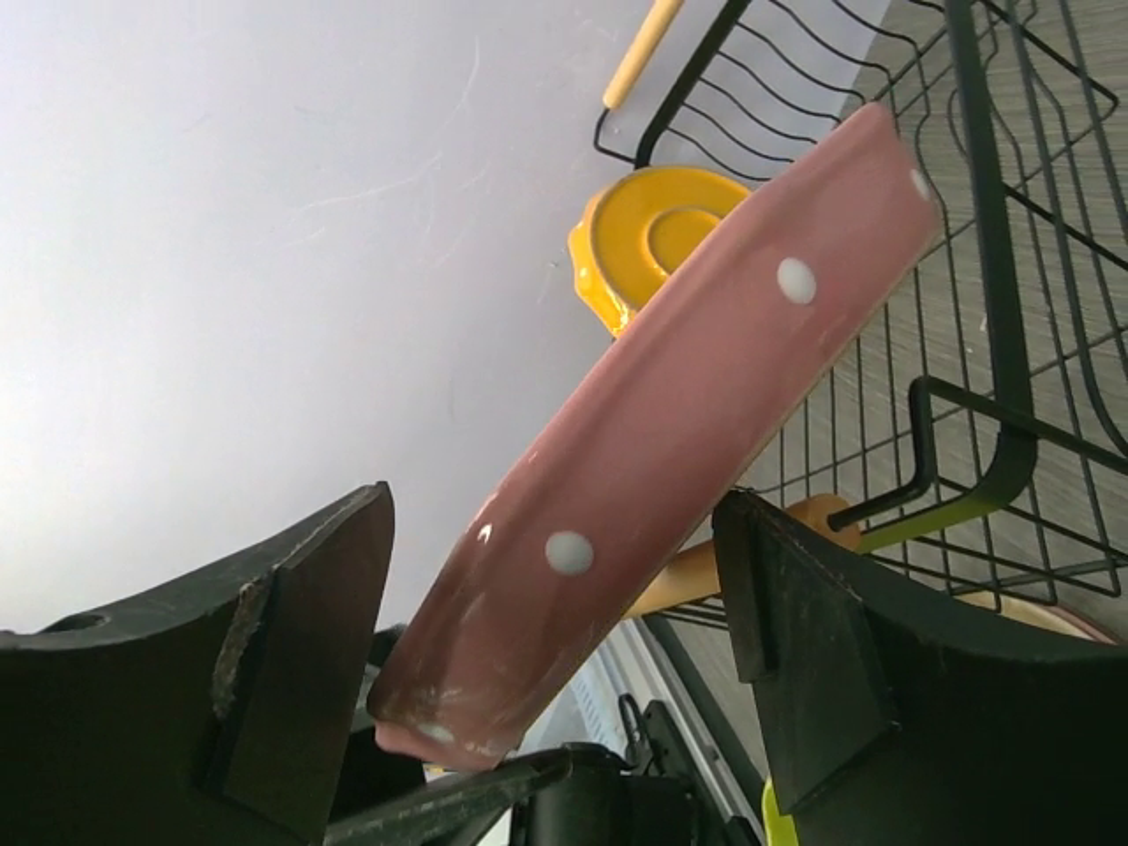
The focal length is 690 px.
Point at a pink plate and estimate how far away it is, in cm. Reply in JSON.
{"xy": [746, 326], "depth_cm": 10.7}
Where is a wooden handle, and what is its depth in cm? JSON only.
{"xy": [624, 78], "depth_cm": 56.4}
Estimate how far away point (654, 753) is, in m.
0.580
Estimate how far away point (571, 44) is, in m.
0.577
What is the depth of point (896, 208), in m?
0.113
